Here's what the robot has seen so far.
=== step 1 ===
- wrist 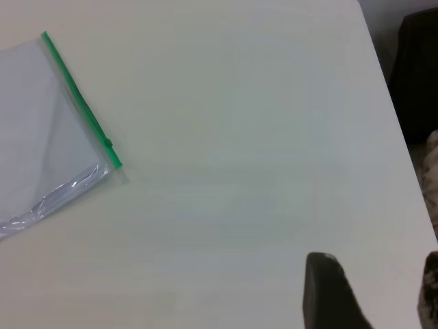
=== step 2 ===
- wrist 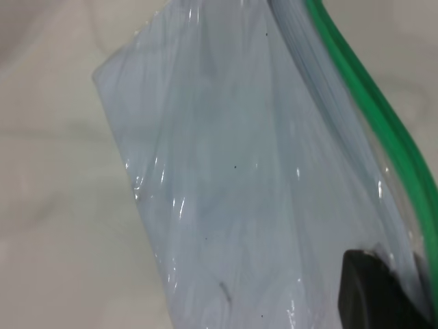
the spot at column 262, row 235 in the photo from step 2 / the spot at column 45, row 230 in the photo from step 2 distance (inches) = 8
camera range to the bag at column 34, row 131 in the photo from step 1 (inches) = 23
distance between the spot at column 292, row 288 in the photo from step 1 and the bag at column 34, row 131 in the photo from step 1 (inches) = 16
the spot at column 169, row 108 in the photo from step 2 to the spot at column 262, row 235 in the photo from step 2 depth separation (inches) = 2
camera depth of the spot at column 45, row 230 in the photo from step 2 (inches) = 14
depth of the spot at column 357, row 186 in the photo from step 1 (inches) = 21
